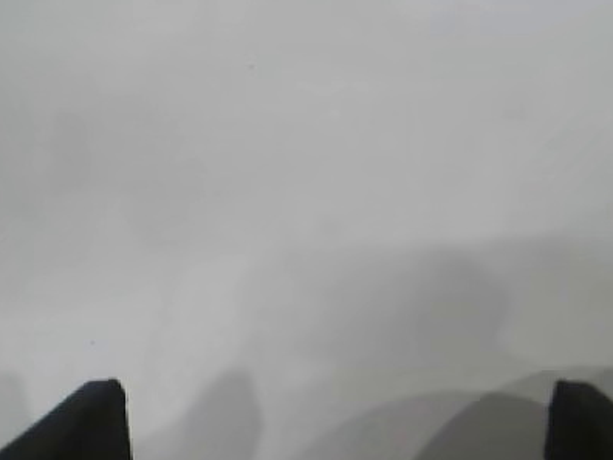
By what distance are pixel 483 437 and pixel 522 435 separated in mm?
17

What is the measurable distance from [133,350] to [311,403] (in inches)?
2.39

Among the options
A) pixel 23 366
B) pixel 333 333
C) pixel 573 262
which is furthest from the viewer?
pixel 573 262

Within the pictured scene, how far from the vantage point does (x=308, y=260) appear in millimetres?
279

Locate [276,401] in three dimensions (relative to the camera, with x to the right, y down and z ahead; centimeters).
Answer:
(-1.0, 5.6, 26.0)

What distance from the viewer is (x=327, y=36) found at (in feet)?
1.019

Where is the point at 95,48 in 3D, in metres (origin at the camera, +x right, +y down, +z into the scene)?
(-0.070, -0.060, 0.272)

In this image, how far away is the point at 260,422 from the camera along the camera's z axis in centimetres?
25.6

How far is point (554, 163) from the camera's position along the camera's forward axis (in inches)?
13.31

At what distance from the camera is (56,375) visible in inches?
9.32

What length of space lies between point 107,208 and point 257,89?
72 mm

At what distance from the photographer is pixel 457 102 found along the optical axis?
327 mm

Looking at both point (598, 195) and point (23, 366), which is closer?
point (23, 366)

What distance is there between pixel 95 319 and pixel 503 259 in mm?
158

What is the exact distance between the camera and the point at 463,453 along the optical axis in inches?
11.02

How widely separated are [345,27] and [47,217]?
0.138m

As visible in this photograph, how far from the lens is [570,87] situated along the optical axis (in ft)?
1.165

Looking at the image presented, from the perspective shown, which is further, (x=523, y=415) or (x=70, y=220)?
(x=523, y=415)

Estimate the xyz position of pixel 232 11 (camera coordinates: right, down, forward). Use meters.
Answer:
(-0.027, -0.080, 0.297)

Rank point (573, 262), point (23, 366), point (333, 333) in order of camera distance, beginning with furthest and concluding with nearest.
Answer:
point (573, 262) → point (333, 333) → point (23, 366)

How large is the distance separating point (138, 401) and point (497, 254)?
0.150 m

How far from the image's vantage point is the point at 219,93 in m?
0.285
